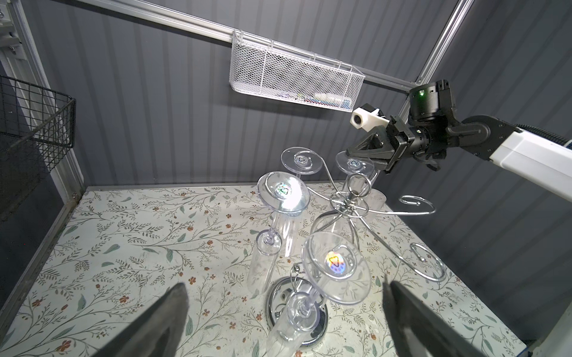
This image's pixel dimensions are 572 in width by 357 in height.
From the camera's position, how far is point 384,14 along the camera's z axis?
0.65 meters

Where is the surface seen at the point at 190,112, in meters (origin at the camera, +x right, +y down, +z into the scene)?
(-0.296, -0.191, 0.617)

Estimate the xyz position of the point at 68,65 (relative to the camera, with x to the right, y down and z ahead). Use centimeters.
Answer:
(-50.9, -24.8, 46.7)

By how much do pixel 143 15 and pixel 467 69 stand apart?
1001mm

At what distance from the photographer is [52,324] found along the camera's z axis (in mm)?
358

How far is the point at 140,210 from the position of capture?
58.7 centimetres

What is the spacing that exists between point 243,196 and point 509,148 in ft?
2.20

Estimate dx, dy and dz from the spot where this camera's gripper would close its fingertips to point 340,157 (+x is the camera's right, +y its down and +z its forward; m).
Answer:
(0.102, -0.088, 0.277)

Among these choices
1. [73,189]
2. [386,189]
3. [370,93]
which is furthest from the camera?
[386,189]

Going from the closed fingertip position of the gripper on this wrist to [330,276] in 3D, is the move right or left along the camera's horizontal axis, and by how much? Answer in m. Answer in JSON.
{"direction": "right", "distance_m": 0.043}

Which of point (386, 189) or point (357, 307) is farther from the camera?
point (386, 189)

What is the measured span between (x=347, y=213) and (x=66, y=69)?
69.4cm

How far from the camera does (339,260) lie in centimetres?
20.9

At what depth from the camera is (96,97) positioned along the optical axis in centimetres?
51.8

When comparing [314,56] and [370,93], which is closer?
[314,56]

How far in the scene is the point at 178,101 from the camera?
23.09 inches

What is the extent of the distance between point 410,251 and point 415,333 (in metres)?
0.79

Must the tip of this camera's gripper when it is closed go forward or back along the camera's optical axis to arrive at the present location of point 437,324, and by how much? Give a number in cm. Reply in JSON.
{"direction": "back", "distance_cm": 3.0}

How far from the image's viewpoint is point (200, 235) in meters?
0.57

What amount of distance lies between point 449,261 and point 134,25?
3.960 feet

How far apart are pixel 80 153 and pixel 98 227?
224 mm

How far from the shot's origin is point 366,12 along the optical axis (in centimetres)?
62.6

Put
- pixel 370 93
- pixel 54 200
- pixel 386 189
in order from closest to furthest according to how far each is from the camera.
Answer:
pixel 54 200
pixel 370 93
pixel 386 189

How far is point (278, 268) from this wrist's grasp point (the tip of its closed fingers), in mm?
490

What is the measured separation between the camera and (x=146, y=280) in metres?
0.45

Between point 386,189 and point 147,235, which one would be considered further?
point 386,189

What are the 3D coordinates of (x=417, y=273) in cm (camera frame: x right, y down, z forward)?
(42.5, 28.7, 64.5)
